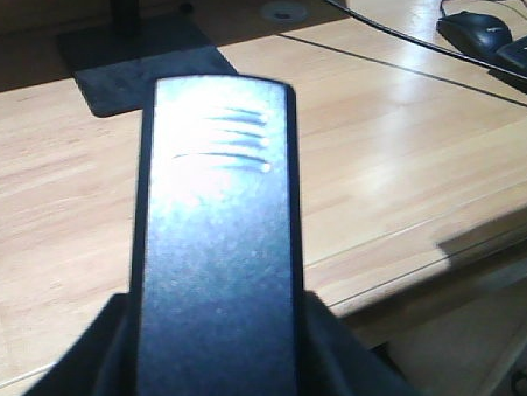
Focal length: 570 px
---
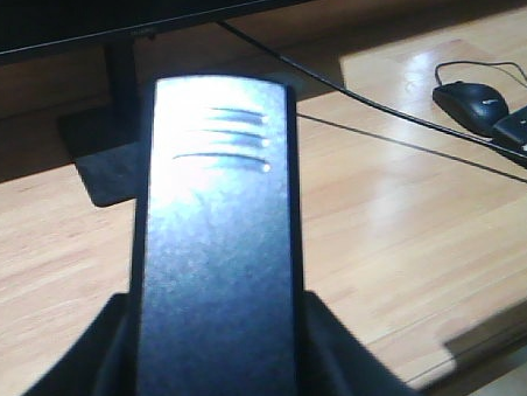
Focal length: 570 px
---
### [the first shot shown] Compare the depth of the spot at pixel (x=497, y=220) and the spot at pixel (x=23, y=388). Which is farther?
spot at pixel (x=497, y=220)

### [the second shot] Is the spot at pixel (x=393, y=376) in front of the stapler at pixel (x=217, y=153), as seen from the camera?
Yes.

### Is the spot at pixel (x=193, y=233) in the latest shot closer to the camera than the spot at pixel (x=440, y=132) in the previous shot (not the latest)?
Yes.

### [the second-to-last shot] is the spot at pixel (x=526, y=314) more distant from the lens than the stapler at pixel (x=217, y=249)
Yes.

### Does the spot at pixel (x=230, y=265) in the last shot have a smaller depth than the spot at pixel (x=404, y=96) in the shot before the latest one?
Yes.

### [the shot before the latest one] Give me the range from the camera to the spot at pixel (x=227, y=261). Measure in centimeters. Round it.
10

